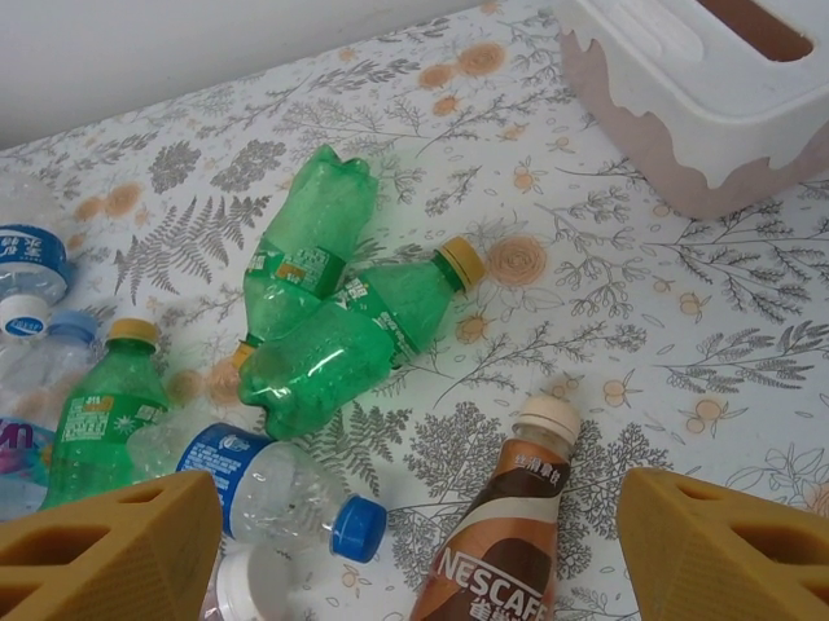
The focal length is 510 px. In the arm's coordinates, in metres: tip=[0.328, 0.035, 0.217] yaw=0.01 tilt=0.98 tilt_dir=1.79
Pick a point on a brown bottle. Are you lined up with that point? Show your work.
Brown bottle: pixel (494, 568)
Where the gripper would land if lowered vertically: (521, 542)
Offset right in the image ≈ -0.012 m
Offset up in the image ≈ -0.010 m
Image right, in the arm's axes = (cos(yaw), sin(yaw)) = (cos(0.01), sin(0.01)) = (1.000, 0.010)
Image up, in the arm's axes = (-sin(yaw), cos(yaw)) = (-0.010, 1.000)
Move = offset right * image right + offset up * image up = -0.012 * (1.000, 0.010) + (-0.010) * (-0.010, 1.000) = (-0.012, -0.010) m
New position = tip + move = (0.328, 0.035) + (-0.012, -0.010) = (0.316, 0.025) m
Distance to move = sqrt((-0.012)^2 + (-0.010)^2) = 0.016 m
Lined up (within 0.02 m)? 0.016 < 0.02, so yes
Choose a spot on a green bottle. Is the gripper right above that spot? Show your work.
Green bottle: pixel (381, 320)
Where the gripper would land if lowered vertically: (521, 542)
Offset right in the image ≈ -0.065 m
Offset up in the image ≈ 0.115 m
Image right, in the arm's axes = (cos(yaw), sin(yaw)) = (cos(0.01), sin(0.01)) = (1.000, 0.010)
Image up, in the arm's axes = (-sin(yaw), cos(yaw)) = (-0.010, 1.000)
Move = offset right * image right + offset up * image up = -0.065 * (1.000, 0.010) + 0.115 * (-0.010, 1.000) = (-0.066, 0.114) m
New position = tip + move = (0.328, 0.035) + (-0.066, 0.114) = (0.262, 0.149) m
Distance to move = sqrt((-0.066)^2 + 0.114^2) = 0.132 m
Lined up (within 0.02 m)? 0.132 >= 0.02, so no
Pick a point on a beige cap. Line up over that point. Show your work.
Beige cap: pixel (548, 413)
Where the gripper would land if lowered vertically: (521, 542)
Offset right in the image ≈ 0.018 m
Offset up in the image ≈ 0.062 m
Image right, in the arm's axes = (cos(yaw), sin(yaw)) = (cos(0.01), sin(0.01)) = (1.000, 0.010)
Image up, in the arm's axes = (-sin(yaw), cos(yaw)) = (-0.010, 1.000)
Move = offset right * image right + offset up * image up = 0.018 * (1.000, 0.010) + 0.062 * (-0.010, 1.000) = (0.017, 0.062) m
New position = tip + move = (0.328, 0.035) + (0.017, 0.062) = (0.345, 0.097) m
Distance to move = sqrt(0.017^2 + 0.062^2) = 0.064 m
Lined up before the move (within 0.02 m)? 0.064 >= 0.02, so no
